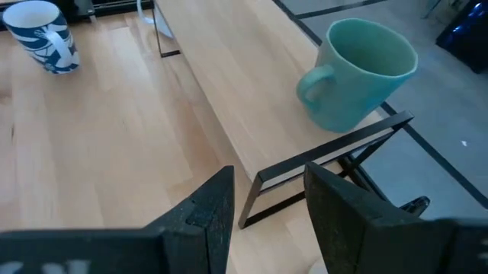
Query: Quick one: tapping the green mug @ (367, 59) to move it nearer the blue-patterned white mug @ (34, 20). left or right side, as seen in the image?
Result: right
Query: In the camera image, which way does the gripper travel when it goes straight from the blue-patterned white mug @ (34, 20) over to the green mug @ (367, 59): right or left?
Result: right
